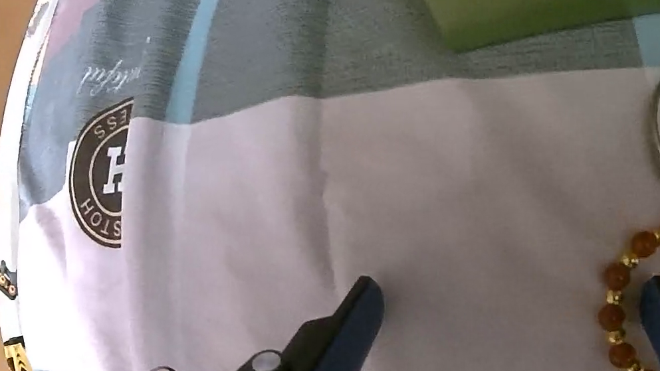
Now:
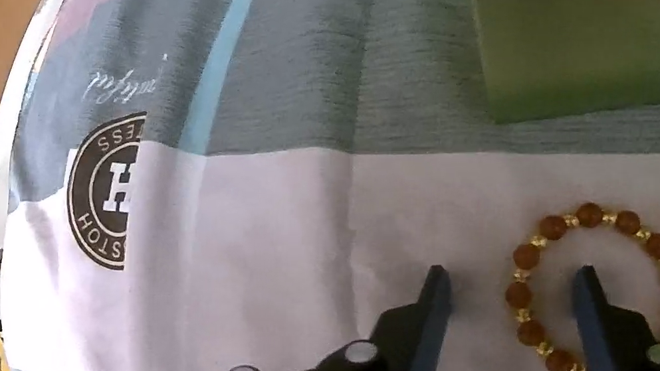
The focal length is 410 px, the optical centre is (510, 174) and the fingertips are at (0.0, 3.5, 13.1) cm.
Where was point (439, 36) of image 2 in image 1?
out of view
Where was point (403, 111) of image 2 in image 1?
[363, 53]
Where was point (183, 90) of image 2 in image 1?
[167, 67]
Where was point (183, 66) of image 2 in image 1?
[166, 45]
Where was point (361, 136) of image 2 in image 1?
[328, 81]
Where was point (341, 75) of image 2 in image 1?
[307, 28]
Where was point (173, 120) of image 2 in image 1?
[159, 95]
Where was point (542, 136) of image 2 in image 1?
[498, 60]
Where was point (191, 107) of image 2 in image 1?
[175, 82]
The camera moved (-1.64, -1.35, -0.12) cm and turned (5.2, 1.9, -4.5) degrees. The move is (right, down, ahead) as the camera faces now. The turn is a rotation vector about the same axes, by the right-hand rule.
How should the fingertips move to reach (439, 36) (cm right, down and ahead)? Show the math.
Same point in image 1: out of view, so can't triangulate
Depth ≈ 15.1 cm
Right of the camera ≈ -2.7 cm
Down from the camera ≈ -5.4 cm
Offset = (right, down, depth) - fingertips = (-2.7, -5.4, 15.1) - (0.0, 3.5, 13.1) = (-2.7, -8.9, 2.0) cm
Between the fingers? no
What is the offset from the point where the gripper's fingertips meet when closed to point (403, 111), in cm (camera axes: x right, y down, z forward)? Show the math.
Same point in image 1: (363, 53)
Lens distortion: too large to triangulate
Depth ≈ 14.3 cm
Right of the camera ≈ -3.9 cm
Down from the camera ≈ -2.3 cm
Offset = (right, down, depth) - fingertips = (-3.9, -2.3, 14.3) - (0.0, 3.5, 13.1) = (-3.9, -5.8, 1.2) cm
Between the fingers? no
